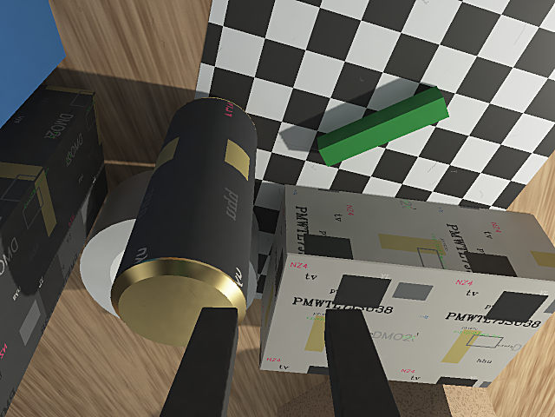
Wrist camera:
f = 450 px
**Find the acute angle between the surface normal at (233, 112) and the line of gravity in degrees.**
90°.

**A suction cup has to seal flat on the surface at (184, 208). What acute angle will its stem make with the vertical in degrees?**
90°.

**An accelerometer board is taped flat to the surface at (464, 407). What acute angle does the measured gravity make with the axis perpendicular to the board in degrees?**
90°.

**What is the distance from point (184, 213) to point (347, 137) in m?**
0.122m.

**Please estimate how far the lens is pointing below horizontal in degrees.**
50°.

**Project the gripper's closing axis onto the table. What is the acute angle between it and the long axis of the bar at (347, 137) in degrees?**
27°.

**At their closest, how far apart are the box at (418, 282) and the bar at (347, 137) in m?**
0.027m.

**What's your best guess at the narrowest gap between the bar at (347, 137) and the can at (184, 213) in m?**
0.037m.

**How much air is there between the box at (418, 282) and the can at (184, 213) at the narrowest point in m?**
0.032m.

